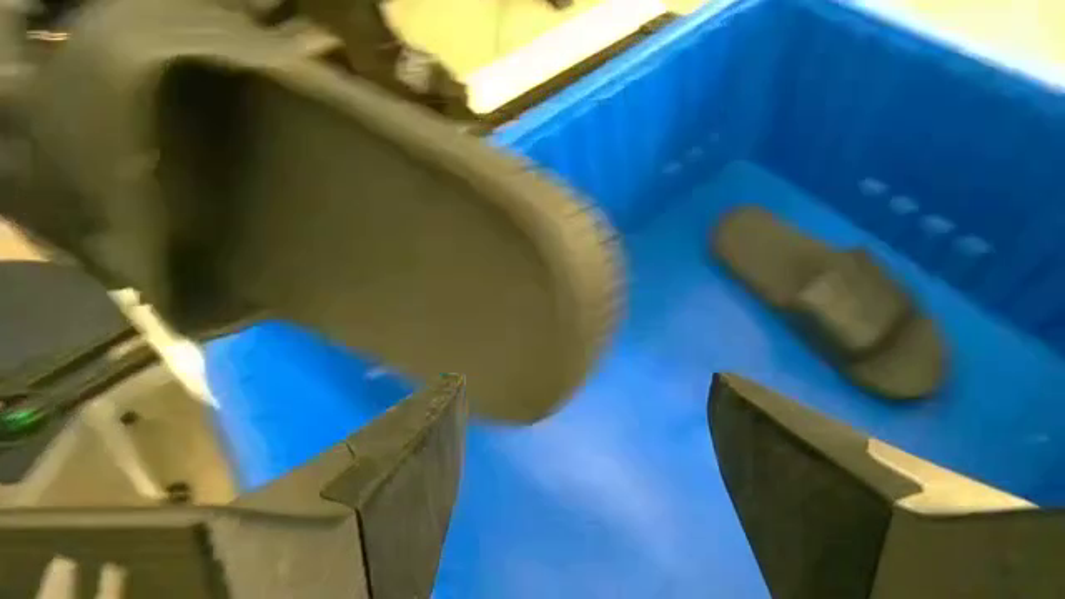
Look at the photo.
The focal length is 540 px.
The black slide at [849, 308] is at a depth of four hundred fifty-four millimetres.
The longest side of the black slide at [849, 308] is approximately two hundred thirty-seven millimetres.
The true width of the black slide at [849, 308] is eighty-nine millimetres.
